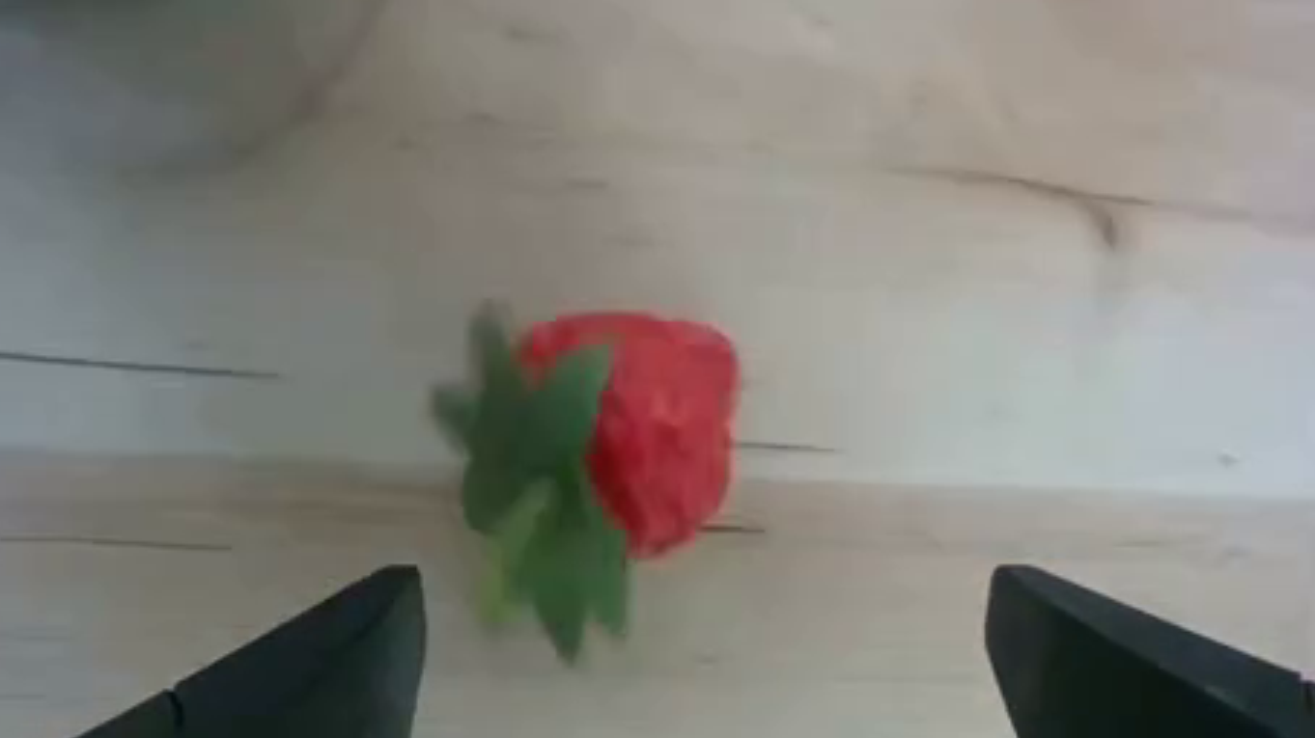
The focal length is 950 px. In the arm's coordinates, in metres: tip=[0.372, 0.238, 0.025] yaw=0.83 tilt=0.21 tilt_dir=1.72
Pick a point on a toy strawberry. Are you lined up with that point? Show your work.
Toy strawberry: pixel (586, 429)
Going straight down, the gripper lands at: (695, 545)
Gap right in the picture ≈ -0.015 m
Gap up in the picture ≈ 0.018 m
Picture right, in the arm's axes = (cos(yaw), sin(yaw)) = (cos(0.83), sin(0.83)) = (0.675, 0.738)
Picture up, in the arm's axes = (-sin(yaw), cos(yaw)) = (-0.738, 0.675)
Move = gap right × picture right + gap up × picture up = -0.015 × (0.675, 0.738) + 0.018 × (-0.738, 0.675) = (-0.023, 0.001) m
Target = tip + move = (0.372, 0.238) + (-0.023, 0.001) = (0.349, 0.239) m
Length of the move = √((-0.023)² + 0.001²) = 0.023 m
Lined up (within 0.02 m)? 0.023 ≥ 0.02, so no
